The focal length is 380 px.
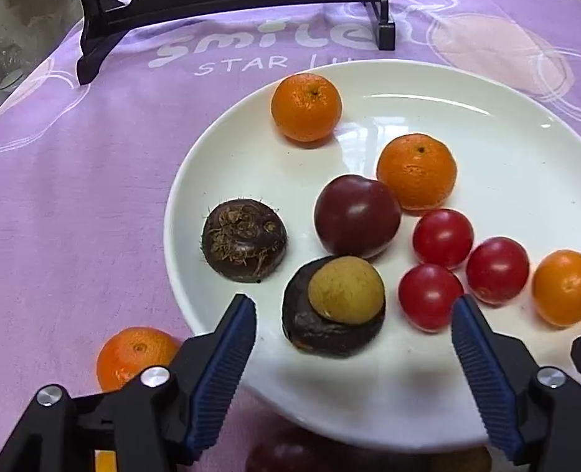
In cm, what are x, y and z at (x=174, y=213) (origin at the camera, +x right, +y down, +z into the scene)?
(-5.9, -1.1, 18.7)

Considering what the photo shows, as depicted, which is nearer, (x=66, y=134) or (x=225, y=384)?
(x=225, y=384)

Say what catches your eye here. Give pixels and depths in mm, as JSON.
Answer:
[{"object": "small yellow-green fruit", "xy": [345, 289], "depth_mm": 134}, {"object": "smooth orange fruit", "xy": [565, 287], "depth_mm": 131}, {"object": "tangerine", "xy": [134, 354], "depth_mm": 150}, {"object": "white plate", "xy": [576, 145], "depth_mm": 191}, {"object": "dark brown fruit", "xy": [327, 325], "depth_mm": 149}, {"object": "dark plum", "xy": [355, 215], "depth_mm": 168}]

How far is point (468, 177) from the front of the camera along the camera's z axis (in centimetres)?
21.8

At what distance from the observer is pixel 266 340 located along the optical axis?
16.7 cm

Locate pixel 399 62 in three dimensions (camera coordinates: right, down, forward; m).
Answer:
(0.078, -0.129, 0.255)

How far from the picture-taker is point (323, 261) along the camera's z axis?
0.547 feet

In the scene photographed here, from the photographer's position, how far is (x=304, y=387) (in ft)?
0.475

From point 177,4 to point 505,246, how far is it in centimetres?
42.5

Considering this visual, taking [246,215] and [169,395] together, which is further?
[246,215]

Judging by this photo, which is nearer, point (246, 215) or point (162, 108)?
point (246, 215)

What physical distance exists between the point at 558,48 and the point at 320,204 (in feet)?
1.194

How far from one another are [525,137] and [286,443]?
9.32 inches

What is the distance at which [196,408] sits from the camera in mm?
76

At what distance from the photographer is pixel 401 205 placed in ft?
0.650

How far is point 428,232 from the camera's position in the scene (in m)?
0.168

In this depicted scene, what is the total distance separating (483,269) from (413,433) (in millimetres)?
78

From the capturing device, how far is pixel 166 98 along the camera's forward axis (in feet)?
0.997
